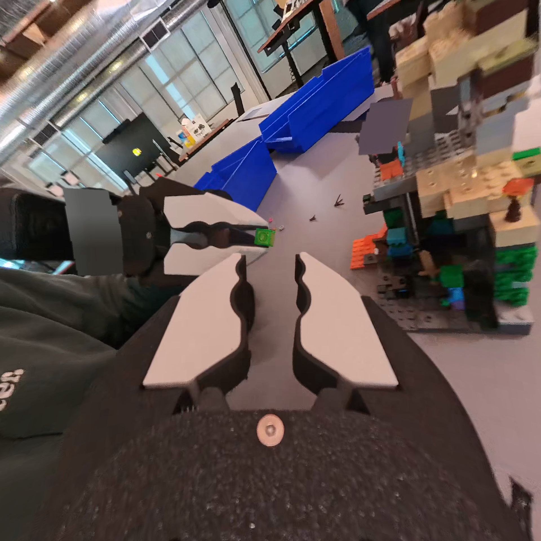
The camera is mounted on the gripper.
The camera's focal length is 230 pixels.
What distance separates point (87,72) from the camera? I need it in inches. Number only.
159.7
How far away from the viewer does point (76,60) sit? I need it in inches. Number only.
146.7
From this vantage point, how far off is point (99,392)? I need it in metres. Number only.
0.060
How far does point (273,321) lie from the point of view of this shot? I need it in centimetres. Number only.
29.4
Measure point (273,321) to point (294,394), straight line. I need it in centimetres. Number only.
9.6
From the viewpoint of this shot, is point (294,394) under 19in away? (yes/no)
yes
